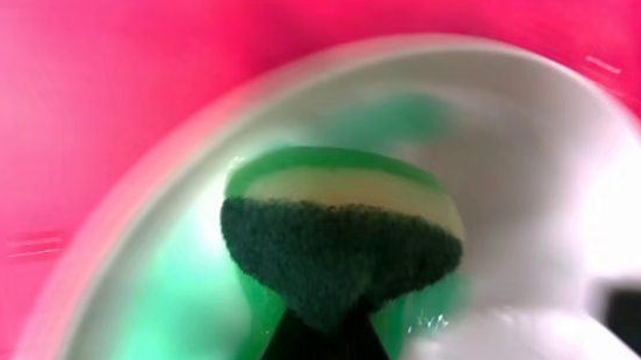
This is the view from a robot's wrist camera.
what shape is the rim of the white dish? rounded and curved
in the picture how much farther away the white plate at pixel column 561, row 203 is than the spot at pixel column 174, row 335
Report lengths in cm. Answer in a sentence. Relative to the spot at pixel column 174, row 335, the white plate at pixel column 561, row 203 is further back by 3.2 centimetres.
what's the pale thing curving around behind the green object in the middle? it's a white dish, like a plate or a shallow bowl.
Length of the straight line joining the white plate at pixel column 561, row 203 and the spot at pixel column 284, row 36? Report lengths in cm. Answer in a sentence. From the white plate at pixel column 561, row 203 to the spot at pixel column 284, row 36 it is 10.5 centimetres.
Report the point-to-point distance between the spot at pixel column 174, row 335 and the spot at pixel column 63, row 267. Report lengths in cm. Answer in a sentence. The distance of the spot at pixel column 174, row 335 from the spot at pixel column 63, row 267 is about 3.0 centimetres.
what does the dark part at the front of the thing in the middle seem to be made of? foam or sponge-like material
